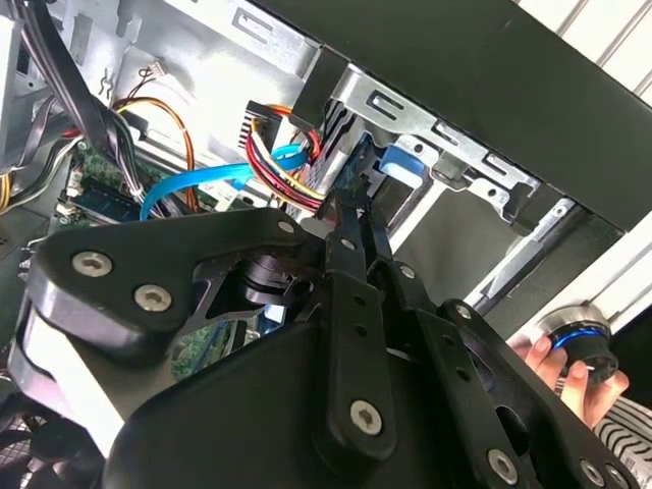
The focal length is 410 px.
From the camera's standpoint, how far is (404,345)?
0.10 m

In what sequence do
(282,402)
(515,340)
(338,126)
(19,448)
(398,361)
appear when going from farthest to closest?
(515,340)
(19,448)
(338,126)
(398,361)
(282,402)

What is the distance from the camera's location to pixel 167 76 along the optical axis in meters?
0.28

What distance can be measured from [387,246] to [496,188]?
0.176 feet

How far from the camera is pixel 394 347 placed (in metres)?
0.11

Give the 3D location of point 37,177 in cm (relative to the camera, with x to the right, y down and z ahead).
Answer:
(-22.4, -5.1, 31.2)

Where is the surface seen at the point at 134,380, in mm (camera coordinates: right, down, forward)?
(-31, 22, 65)

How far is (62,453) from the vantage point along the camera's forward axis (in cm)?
32.6

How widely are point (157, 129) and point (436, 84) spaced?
0.24 m

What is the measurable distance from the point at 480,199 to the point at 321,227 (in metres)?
0.14

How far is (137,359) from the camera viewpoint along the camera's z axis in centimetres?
6.6

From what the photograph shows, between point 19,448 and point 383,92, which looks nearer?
point 383,92

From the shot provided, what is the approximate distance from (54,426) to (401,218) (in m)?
0.35

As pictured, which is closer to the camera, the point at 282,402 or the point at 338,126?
the point at 282,402

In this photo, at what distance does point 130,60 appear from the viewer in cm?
27.7

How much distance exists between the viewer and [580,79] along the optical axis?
122mm

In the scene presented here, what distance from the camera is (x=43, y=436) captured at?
0.33 metres

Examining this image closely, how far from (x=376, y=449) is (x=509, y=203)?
0.13 m

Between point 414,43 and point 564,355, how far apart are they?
0.37 m

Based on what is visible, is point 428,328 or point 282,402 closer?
point 282,402

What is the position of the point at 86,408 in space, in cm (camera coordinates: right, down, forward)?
(-3.9, 2.7, 6.5)

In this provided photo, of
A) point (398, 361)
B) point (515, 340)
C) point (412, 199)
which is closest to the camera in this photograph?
point (398, 361)

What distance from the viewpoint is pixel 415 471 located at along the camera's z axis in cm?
6.6
